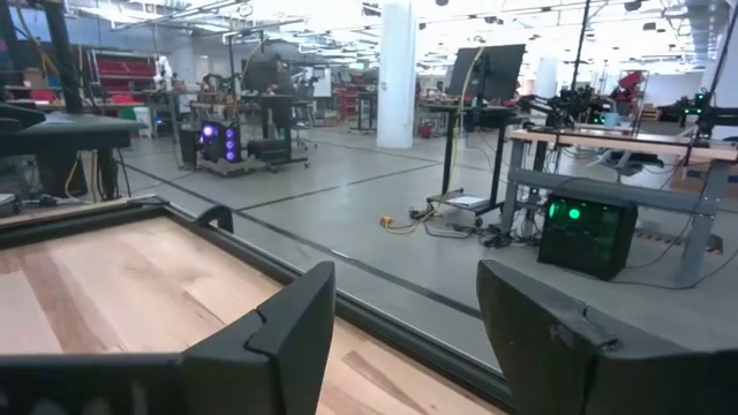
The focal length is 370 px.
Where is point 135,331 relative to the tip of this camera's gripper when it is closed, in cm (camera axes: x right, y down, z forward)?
(-25.8, 11.0, 28.3)

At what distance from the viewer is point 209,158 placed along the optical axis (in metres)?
4.739

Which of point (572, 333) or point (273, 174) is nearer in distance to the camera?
point (572, 333)

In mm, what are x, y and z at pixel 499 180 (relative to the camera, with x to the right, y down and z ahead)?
(1212, -269, 3501)

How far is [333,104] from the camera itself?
6.023 metres

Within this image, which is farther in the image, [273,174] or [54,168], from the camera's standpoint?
[273,174]

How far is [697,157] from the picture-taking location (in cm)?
202.2

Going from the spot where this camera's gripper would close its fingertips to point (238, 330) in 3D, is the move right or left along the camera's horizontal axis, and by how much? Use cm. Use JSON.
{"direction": "left", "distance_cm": 3.4}

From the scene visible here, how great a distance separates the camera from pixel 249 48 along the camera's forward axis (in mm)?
5270

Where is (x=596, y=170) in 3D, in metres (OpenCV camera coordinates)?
(1.829, -0.316, 3.009)

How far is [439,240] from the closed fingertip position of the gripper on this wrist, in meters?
2.848

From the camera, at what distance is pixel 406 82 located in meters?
5.243

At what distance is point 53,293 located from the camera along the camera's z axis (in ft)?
1.504

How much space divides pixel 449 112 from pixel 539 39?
240.4cm

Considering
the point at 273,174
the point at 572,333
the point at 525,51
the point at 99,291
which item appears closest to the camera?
the point at 572,333

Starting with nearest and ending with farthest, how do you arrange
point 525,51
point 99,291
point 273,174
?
point 99,291 → point 525,51 → point 273,174

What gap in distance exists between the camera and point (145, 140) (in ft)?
18.858

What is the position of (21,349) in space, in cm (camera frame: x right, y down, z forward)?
(-33.7, 13.6, 36.0)

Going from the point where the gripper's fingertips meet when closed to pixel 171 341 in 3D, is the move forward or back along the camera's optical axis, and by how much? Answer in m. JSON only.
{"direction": "forward", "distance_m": 0.269}

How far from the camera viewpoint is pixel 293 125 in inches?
215.50

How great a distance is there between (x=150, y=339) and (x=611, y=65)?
509.0 cm

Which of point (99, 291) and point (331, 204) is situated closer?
point (99, 291)

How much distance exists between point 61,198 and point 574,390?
13.338 feet

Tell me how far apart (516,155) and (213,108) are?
12.940 feet

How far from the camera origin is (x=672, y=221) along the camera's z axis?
8.704ft

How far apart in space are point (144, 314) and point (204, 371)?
1.511 ft

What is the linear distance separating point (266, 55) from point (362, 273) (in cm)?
393.0
